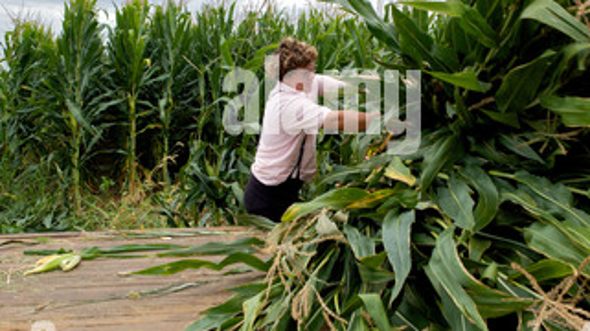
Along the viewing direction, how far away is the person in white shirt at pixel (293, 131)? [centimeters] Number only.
342.3
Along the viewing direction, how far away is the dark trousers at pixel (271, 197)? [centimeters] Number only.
365.3
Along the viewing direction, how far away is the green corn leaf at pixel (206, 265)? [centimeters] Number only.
243.2
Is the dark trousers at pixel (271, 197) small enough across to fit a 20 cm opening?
No.
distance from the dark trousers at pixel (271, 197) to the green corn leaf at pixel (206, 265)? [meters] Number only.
1.240
